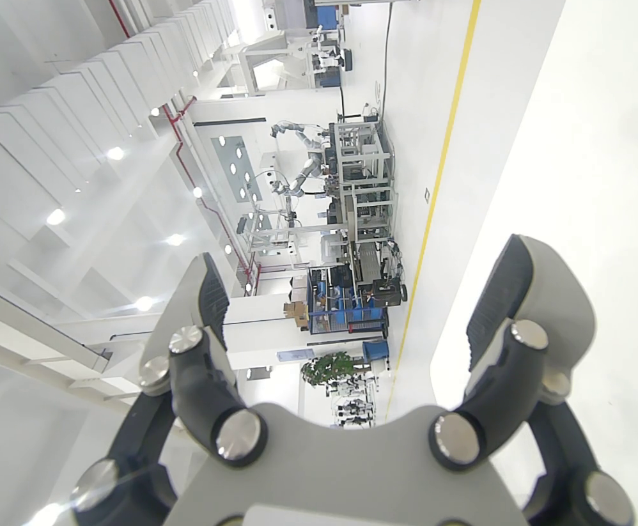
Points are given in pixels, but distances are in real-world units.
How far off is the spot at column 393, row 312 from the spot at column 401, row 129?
roughly 309 cm
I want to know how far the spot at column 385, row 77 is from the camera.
roughly 369 cm
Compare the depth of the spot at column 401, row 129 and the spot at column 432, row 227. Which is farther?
the spot at column 401, row 129
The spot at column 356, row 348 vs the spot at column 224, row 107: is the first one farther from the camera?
yes
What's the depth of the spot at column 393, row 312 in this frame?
roughly 507 cm
